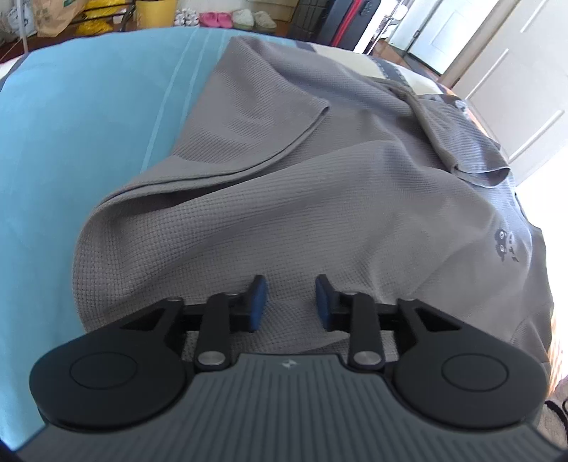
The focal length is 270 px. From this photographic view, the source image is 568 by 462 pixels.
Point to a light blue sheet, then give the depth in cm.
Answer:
(88, 124), 18.2 cm

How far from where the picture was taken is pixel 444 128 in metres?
0.270

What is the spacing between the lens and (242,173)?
156 mm

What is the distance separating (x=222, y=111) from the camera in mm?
188

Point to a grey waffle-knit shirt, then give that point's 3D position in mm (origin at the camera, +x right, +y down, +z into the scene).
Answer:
(284, 177), at (-2, -26, 145)

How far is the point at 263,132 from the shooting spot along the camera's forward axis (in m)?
0.186

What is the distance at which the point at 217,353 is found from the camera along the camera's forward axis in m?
0.062

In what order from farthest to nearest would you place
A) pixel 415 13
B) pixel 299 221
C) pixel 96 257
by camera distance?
pixel 415 13 > pixel 299 221 > pixel 96 257

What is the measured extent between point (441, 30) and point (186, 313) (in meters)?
3.201

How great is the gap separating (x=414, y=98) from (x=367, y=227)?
204 millimetres

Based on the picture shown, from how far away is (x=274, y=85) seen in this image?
0.207 metres

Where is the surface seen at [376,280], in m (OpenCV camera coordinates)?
(0.055, 0.034, 0.157)

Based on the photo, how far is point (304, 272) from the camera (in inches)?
5.59

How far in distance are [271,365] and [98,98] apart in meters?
0.287

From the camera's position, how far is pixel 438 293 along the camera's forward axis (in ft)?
0.582

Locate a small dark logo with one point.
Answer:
[506,245]

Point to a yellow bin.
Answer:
(156, 12)

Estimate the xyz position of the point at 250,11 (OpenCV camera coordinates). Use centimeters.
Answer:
(-23.1, -131.0, 123.8)

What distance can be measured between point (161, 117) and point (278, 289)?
0.184 meters

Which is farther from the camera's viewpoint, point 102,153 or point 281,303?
point 102,153

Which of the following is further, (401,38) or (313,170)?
(401,38)
